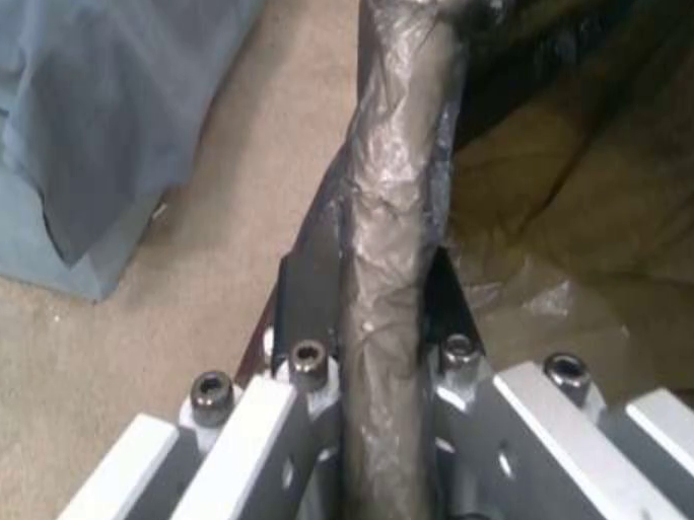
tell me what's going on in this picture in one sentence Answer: a robot gripper with metal bolts is around a long object wrapped in shiny clear plastic, with grey-blue fabric on the left and a brownish plastic sheet or bag on the right.
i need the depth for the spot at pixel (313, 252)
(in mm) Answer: ~125 mm
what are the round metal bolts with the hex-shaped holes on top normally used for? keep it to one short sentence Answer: they're used to fasten parts together.
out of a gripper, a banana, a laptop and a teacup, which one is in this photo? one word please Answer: gripper
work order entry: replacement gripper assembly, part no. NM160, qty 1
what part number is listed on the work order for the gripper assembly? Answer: part no. NM160
